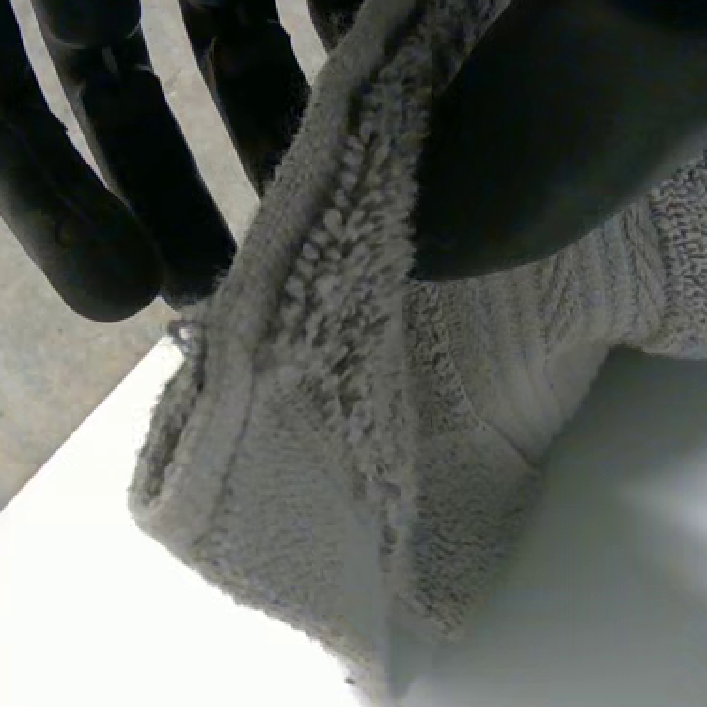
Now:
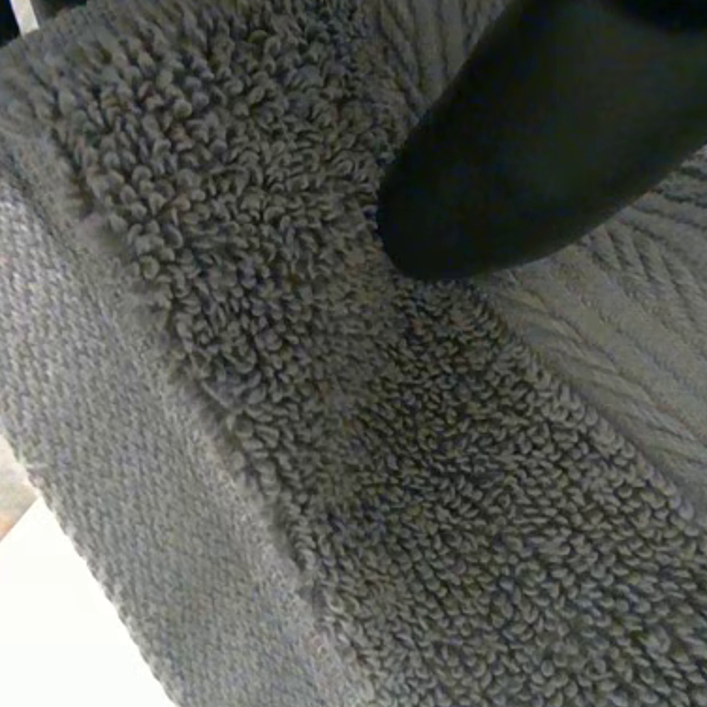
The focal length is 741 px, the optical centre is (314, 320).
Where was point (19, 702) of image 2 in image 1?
[40, 593]
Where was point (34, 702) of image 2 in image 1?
[54, 590]
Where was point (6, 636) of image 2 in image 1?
[26, 554]
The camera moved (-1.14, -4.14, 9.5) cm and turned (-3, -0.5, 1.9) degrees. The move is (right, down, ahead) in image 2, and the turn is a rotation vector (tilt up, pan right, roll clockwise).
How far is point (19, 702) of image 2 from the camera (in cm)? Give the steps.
In image 1: (40, 593)
Lens distortion: small
Without the rotation = (40, 593) rotated by (3, 0.5, -1.9) degrees = (61, 558)
Shift in y = 558 - 702 = -144 px
Pixels from centre = 558 - 320 = 238 px
Depth = (focal length × move down - pixels from centre × move ahead) / shift = (741 × (-4.14) - 238 × 9.5) / (-144) = (-3067.74 - 2261) / (-144) = -5328.74 / (-144) = 37.0 cm
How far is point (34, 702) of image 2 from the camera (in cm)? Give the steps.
In image 1: (54, 590)
Lens distortion: small
Without the rotation = (54, 590) rotated by (3, 0.5, -1.9) degrees = (74, 554)
Shift in y = 554 - 702 = -148 px
Pixels from centre = 554 - 320 = 234 px
Depth = (focal length × move down - pixels from centre × move ahead) / shift = (741 × (-4.14) - 234 × 9.5) / (-148) = (-3067.74 - 2223) / (-148) = -5290.74 / (-148) = 35.7 cm
